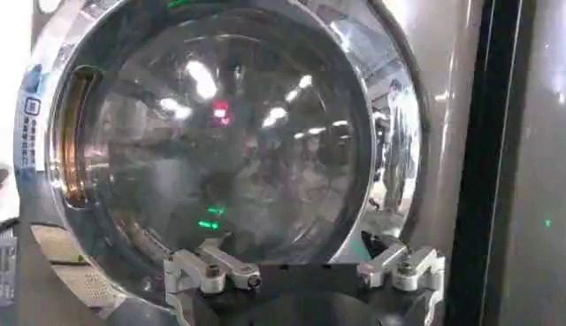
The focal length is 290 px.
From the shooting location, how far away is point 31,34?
43.2cm
